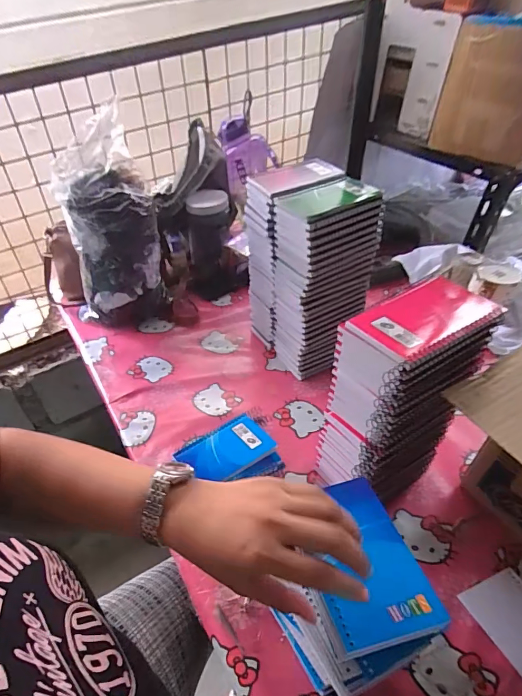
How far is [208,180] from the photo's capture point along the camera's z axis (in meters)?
1.089

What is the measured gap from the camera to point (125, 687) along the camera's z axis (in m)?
0.223

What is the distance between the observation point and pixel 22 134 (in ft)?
3.005

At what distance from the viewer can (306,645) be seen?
383mm

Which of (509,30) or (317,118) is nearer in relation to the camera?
(509,30)

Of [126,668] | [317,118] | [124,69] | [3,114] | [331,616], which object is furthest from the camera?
[317,118]

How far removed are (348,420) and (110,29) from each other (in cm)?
215.7

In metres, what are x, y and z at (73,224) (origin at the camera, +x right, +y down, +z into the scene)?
(-0.361, -0.215, 0.823)

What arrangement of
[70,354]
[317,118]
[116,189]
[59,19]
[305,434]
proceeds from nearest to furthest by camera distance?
[305,434], [116,189], [70,354], [317,118], [59,19]

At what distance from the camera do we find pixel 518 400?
1.274ft

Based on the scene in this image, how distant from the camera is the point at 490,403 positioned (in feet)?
1.296

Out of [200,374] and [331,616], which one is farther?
[200,374]

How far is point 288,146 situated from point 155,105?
0.414 meters

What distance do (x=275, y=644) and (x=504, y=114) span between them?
1.068 m

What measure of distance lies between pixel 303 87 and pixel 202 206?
0.476 meters

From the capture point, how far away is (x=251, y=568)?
0.814 feet

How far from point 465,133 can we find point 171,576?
1.103 meters

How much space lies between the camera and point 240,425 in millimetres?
609

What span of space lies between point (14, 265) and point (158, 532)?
94.3 centimetres

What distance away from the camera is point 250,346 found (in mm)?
868

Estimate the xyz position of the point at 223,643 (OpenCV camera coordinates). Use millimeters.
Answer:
(-45, 354, 427)

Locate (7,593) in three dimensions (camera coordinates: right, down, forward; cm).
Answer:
(-16.2, 15.6, 22.0)

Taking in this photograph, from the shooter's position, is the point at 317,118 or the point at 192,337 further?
the point at 317,118
